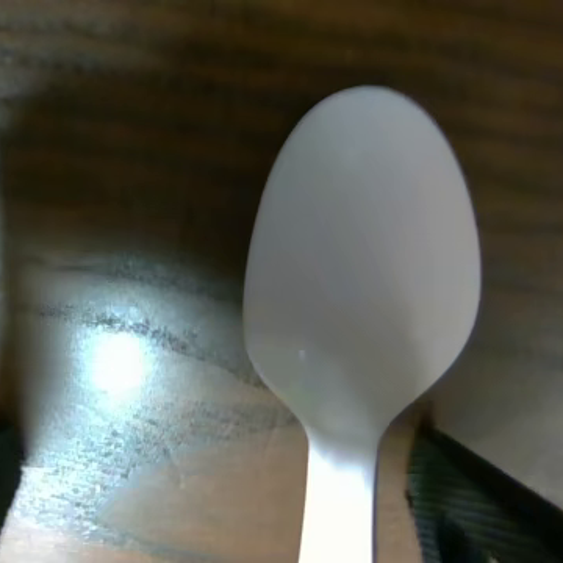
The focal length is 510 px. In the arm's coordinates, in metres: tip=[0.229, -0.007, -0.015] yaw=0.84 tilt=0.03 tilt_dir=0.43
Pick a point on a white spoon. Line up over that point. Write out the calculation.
White spoon: pixel (365, 271)
Going straight down, the gripper lands at: (208, 453)
Gap right in the picture ≈ 0.023 m
Gap up in the picture ≈ 0.041 m
Picture right, in the arm's axes = (cos(yaw), sin(yaw)) = (cos(0.84), sin(0.84)) = (0.667, 0.745)
Picture up, in the arm's axes = (-sin(yaw), cos(yaw)) = (-0.745, 0.667)
Move = gap right × picture right + gap up × picture up = 0.023 × (0.667, 0.745) + 0.041 × (-0.745, 0.667) = (-0.015, 0.044) m
Goal = tip + move = (0.229, -0.007) + (-0.015, 0.044) = (0.214, 0.037) m
Length of the move = √((-0.015)² + 0.044²) = 0.046 m
Lined up before the move (within 0.02 m)? 0.046 ≥ 0.02, so no
